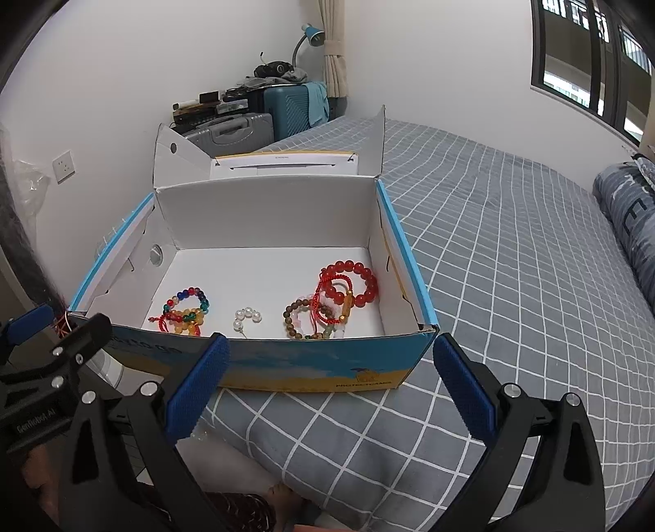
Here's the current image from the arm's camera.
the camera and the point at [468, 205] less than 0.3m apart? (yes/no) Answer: no
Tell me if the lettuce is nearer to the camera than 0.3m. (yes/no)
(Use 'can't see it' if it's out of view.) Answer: can't see it
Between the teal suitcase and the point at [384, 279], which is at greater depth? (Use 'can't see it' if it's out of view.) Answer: the teal suitcase
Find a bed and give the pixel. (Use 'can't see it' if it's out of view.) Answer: [511, 262]
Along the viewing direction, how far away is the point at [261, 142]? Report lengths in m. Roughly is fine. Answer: 0.95m
